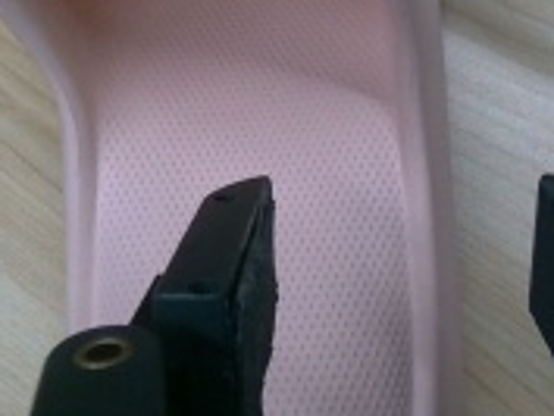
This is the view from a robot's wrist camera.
**Question:** From the camera, how far is the spot at pixel x=552, y=298?
**Answer:** Maybe 0.091 m.

**Question:** From the camera, how far is the spot at pixel x=161, y=64?
**Answer:** Maybe 0.168 m.

**Question:** From the camera, how far is the spot at pixel x=226, y=32?
**Answer:** Maybe 0.170 m.

**Question:** From the camera, how far is the spot at pixel x=420, y=345?
**Answer:** Maybe 0.143 m.

**Question:** From the camera, how far is the spot at pixel x=139, y=392?
**Answer:** Maybe 0.064 m.

**Question:** From the camera, how far is the spot at pixel x=348, y=23?
**Answer:** Maybe 0.167 m.

**Question:** Quick one: depth of the spot at pixel x=195, y=292?
**Answer:** Around 0.073 m.

**Question:** Find the real distance, not the image one, between the spot at pixel x=348, y=23 and the spot at pixel x=139, y=392.
**Answer:** I'd say 0.125 m.

